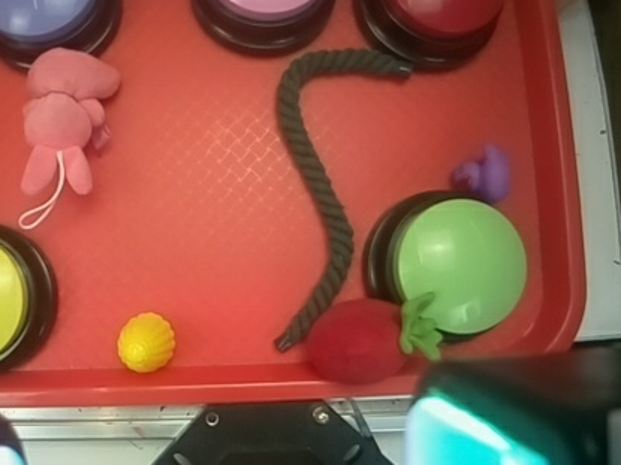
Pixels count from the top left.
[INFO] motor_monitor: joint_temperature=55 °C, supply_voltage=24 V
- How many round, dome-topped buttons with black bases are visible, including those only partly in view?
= There are five dome-topped buttons visible.
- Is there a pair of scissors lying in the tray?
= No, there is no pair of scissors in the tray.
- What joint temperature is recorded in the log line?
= The recorded joint temperature is 55 °C.
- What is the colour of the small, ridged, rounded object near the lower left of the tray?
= Yellow
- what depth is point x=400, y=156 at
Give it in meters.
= 0.313
